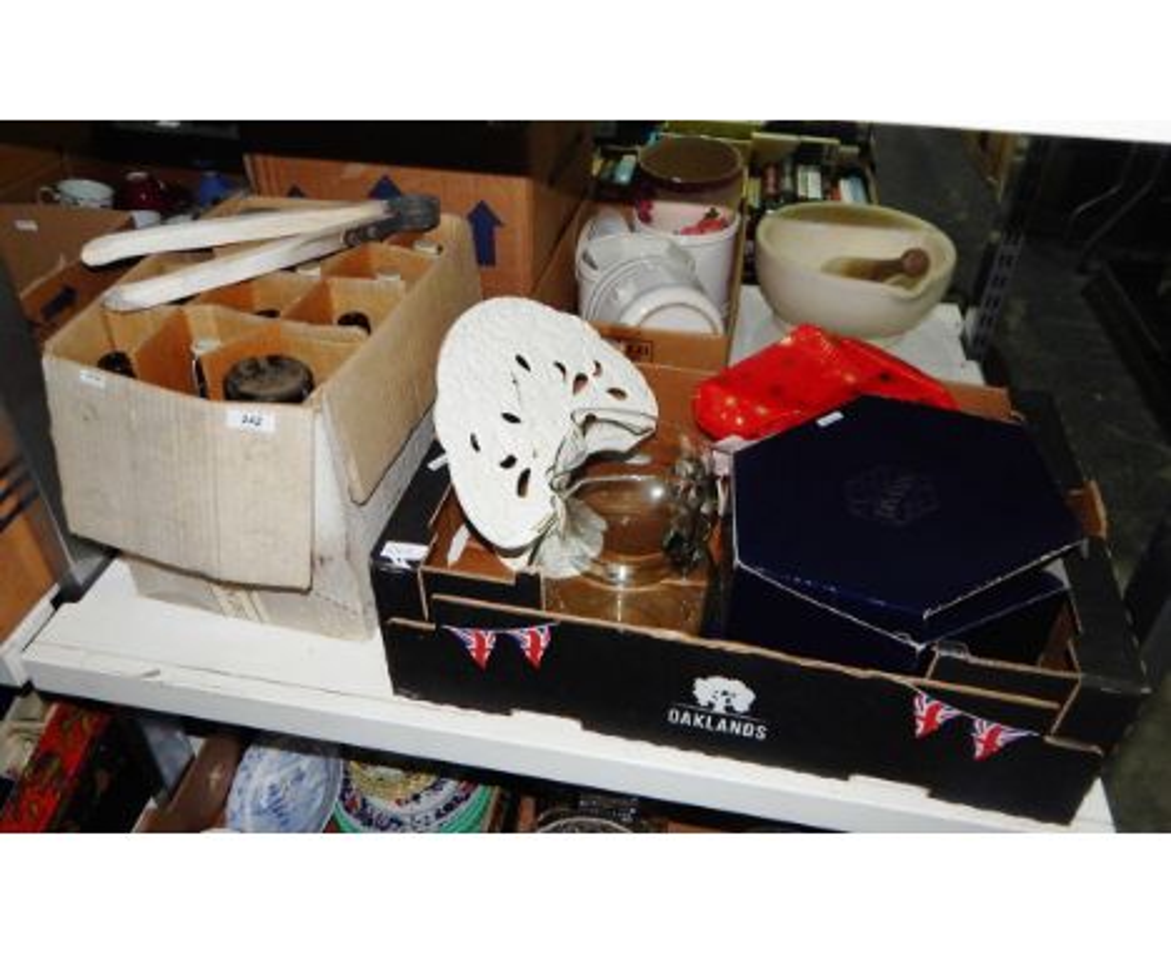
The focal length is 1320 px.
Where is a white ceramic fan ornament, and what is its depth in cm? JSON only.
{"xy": [529, 414], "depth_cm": 108.8}
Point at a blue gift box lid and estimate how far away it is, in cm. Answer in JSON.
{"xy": [897, 511], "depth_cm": 103.1}
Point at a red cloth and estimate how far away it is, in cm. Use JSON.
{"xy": [806, 384], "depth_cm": 125.6}
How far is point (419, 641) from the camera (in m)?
1.075
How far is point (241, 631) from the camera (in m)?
1.170
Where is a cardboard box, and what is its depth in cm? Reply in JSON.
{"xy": [749, 684], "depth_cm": 101.4}
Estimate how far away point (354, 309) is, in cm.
118.0
